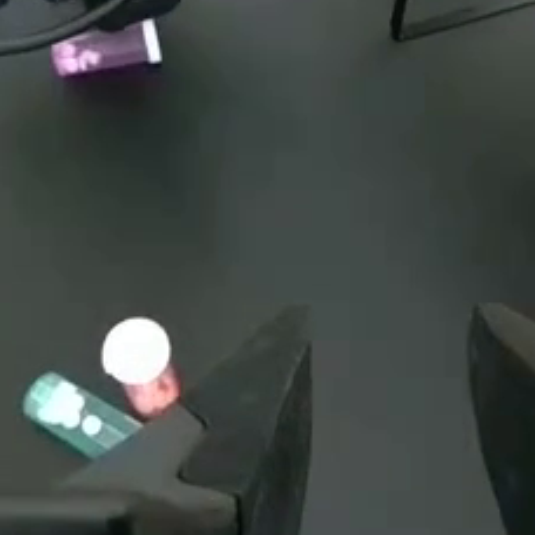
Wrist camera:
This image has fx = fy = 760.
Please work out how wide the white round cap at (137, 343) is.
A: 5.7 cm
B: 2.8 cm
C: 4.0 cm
B
